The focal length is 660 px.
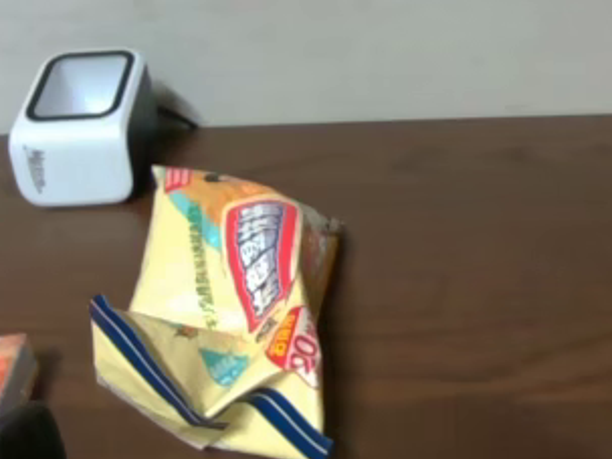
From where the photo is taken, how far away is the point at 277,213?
353mm

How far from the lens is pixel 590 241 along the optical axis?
40.9cm

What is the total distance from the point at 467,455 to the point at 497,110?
0.387m

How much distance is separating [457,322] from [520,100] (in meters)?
0.304

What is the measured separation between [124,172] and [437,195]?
23.3cm

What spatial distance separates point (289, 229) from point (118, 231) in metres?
0.194

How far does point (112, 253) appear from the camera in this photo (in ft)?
1.518

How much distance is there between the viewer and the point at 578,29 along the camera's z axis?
0.543 meters

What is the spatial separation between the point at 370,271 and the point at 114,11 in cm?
35.0

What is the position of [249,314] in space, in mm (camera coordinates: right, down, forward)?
(-26, 42, 329)

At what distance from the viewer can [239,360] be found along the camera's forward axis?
292 mm

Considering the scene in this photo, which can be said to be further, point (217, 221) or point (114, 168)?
point (114, 168)

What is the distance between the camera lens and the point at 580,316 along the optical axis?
1.148 ft

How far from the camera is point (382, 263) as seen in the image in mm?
416

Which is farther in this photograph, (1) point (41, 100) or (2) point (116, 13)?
(2) point (116, 13)

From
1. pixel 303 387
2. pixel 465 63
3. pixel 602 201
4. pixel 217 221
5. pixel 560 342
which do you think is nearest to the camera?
pixel 303 387

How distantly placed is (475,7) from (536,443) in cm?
39.0

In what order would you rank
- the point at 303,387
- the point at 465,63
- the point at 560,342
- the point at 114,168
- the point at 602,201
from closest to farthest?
the point at 303,387, the point at 560,342, the point at 602,201, the point at 114,168, the point at 465,63

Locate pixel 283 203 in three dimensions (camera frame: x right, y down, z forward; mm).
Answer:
(-11, -15, 366)

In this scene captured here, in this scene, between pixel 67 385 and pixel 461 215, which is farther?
pixel 461 215

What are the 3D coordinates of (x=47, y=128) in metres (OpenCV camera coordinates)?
(-0.185, -0.074, 0.500)

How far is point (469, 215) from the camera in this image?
0.452 meters

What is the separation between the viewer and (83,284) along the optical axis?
1.429ft
